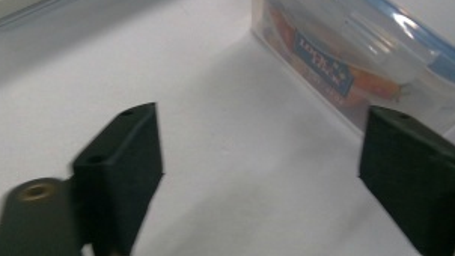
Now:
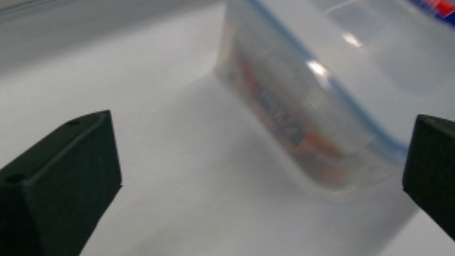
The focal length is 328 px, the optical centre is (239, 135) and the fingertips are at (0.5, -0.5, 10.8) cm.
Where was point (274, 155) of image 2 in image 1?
[322, 112]
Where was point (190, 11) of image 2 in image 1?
out of view
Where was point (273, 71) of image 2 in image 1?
[308, 9]
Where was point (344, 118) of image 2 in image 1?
[396, 38]
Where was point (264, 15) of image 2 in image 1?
out of view
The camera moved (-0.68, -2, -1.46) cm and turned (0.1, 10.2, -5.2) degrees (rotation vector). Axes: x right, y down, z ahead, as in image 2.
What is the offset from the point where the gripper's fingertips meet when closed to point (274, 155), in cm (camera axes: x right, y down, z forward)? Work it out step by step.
Match in image 1: (322, 112)
Lens distortion: small
Corrected for the turn = (322, 112) rotated by (-0.1, -10.2, 5.2) degrees = (264, 118)
Disparity in y = 118 - 155 = -37 px
Pixels from centre = 118 - 135 = -17 px
Depth = (focal length × move down - pixels from centre × move ahead) / disparity = (328 × (-2) - (-17) × (-1.46)) / (-37) = (-656 - 24.82) / (-37) = -680.82 / (-37) = 18.4 cm
Right of the camera = (x - centre x) × depth / focal length = (274 - 239) × 18.4 / 328 = 2.0 cm
Down from the camera = (y - centre y) × depth / focal length = (155 - 135) × 18.4 / 328 = 1.1 cm
Offset = (right, down, depth) - fingertips = (2.0, 1.1, 18.4) - (0.5, -0.5, 10.8) = (1.5, 1.6, 7.6) cm
Between the fingers? no
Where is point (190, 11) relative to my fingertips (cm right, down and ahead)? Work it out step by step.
Match in image 1: out of view, so can't triangulate
Estimated depth ≈ 22.2 cm
Right of the camera = (x - centre x) × depth / focal length = (190 - 239) × 22.2 / 328 = -3.3 cm
Down from the camera = (y - centre y) × depth / focal length = (11 - 135) × 22.2 / 328 = -8.4 cm
Offset = (right, down, depth) - fingertips = (-3.3, -8.4, 22.2) - (0.5, -0.5, 10.8) = (-3.8, -7.9, 11.4) cm
Between the fingers? no
